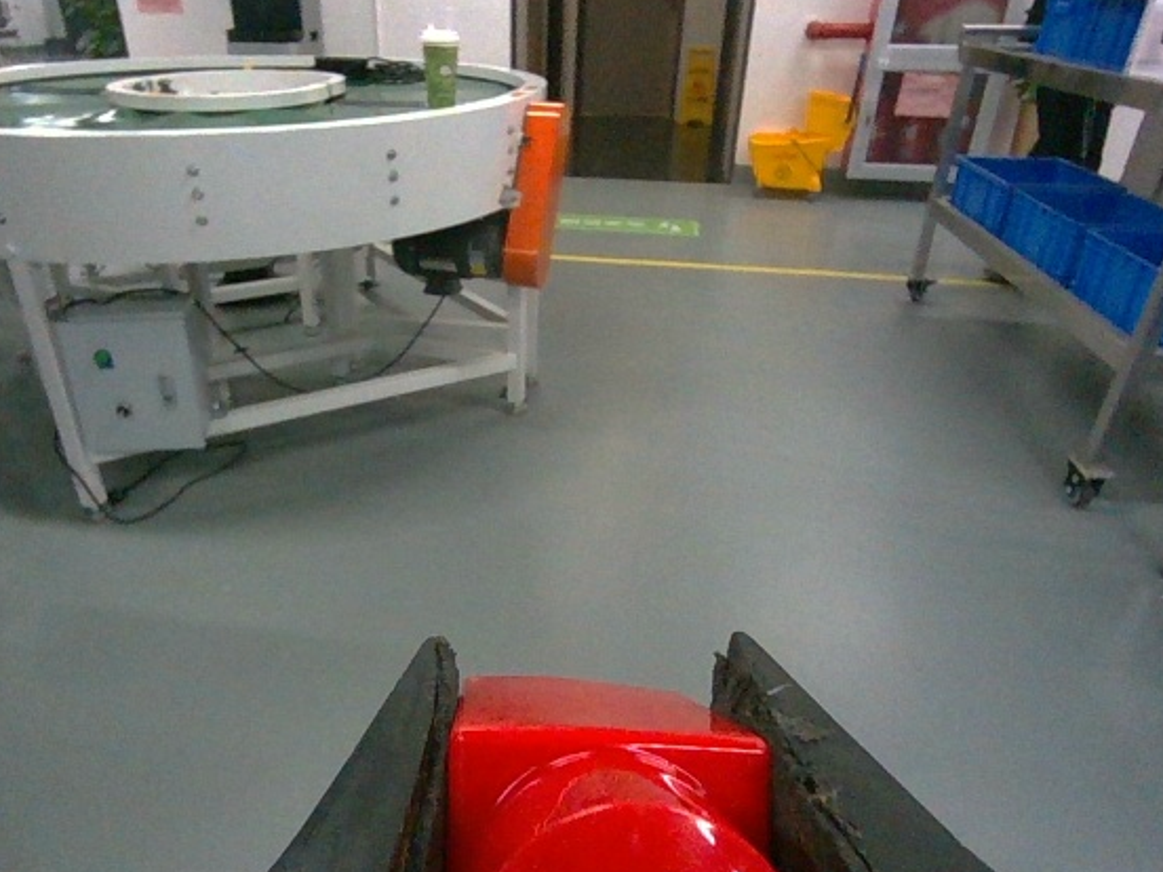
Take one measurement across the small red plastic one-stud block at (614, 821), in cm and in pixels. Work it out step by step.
Physical size ~ 3.0 cm
Opposite edges: (449, 821), (767, 821)
Apparent size = 767 - 449 = 318 px
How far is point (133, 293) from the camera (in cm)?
183.4
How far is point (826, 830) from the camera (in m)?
0.074
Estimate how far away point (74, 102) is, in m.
2.089
